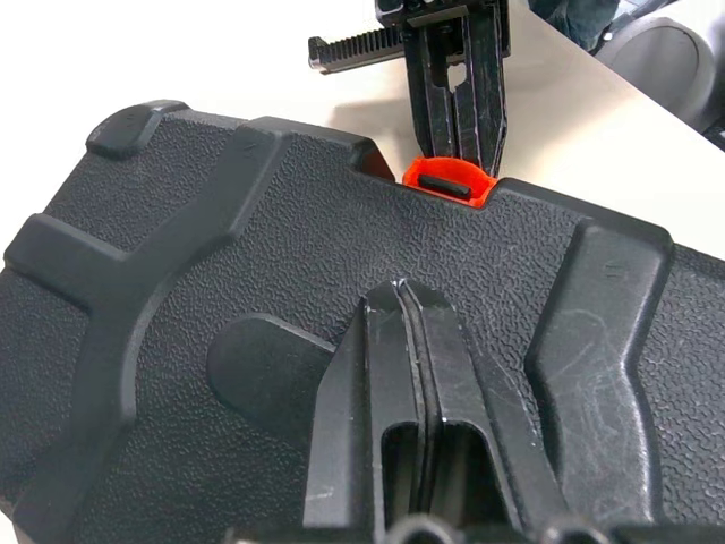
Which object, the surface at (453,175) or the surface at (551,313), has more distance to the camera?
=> the surface at (453,175)
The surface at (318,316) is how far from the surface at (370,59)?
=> 10.7cm
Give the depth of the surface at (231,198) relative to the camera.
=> 14.4cm
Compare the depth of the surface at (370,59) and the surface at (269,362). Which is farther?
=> the surface at (370,59)
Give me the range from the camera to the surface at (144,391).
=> 12.7cm
